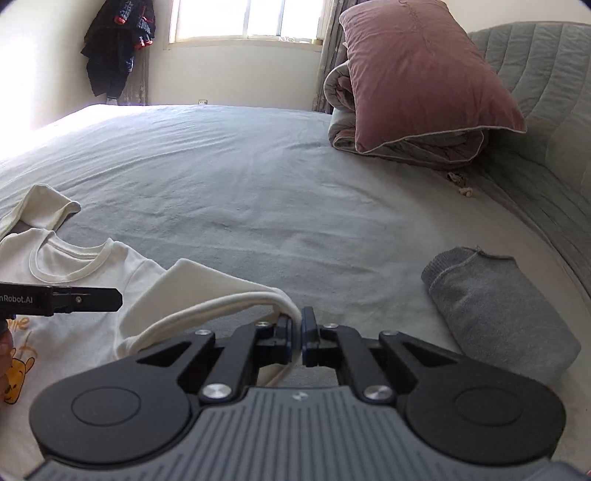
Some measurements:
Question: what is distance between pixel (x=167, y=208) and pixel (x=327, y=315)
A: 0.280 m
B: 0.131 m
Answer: A

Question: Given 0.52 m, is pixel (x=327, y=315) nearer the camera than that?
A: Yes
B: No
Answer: A

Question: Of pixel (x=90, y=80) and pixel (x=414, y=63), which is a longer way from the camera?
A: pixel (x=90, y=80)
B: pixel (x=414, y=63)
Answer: A

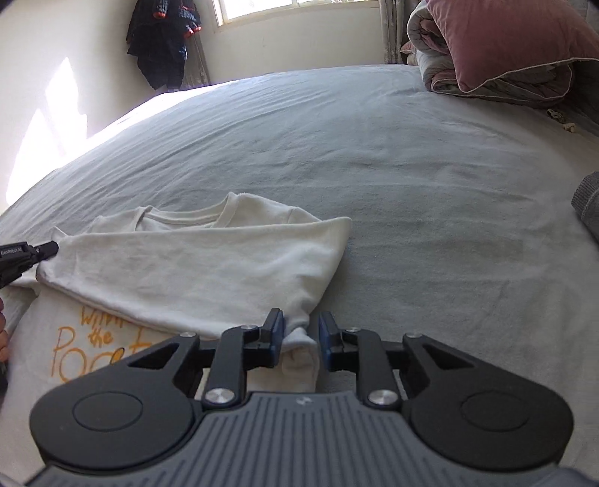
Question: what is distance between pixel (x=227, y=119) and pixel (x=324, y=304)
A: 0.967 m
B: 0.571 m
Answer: B

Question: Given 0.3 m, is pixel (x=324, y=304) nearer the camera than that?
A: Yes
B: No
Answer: A

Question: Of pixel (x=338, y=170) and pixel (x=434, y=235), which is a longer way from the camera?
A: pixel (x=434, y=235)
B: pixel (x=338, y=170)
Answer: B

